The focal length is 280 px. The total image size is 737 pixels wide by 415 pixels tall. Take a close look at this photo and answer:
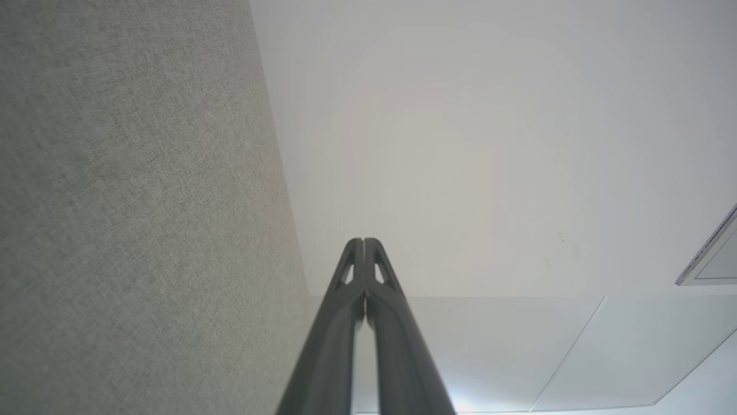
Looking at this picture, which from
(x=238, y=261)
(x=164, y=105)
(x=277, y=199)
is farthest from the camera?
(x=277, y=199)

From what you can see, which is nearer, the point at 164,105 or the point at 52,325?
the point at 52,325

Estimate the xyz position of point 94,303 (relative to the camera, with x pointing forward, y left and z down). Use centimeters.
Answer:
(13.3, 13.4, 5.1)

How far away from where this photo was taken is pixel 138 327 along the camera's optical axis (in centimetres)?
15.7

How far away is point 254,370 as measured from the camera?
280 mm

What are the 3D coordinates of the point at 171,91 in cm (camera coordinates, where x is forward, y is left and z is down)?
(18.3, 12.9, -7.1)

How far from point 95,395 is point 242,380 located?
0.482 feet

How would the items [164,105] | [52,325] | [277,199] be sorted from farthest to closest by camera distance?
[277,199]
[164,105]
[52,325]

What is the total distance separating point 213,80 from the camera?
232 mm

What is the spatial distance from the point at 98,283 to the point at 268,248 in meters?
0.188

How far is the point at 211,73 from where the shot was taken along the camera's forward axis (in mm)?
228

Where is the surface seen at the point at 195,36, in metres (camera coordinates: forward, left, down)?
(0.210, 0.130, -0.124)

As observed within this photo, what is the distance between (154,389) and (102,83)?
0.176 metres

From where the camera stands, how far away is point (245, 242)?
27.2cm

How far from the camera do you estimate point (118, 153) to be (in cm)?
14.6

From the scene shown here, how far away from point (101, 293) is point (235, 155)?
15.2cm

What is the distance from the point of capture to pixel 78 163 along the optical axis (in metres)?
0.126

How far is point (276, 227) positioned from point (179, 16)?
0.227m

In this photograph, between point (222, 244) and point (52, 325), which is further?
point (222, 244)

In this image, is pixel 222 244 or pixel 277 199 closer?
pixel 222 244

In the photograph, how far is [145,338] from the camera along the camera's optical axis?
161mm

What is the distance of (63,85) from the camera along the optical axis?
118 mm

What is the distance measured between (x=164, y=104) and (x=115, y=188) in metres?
0.065
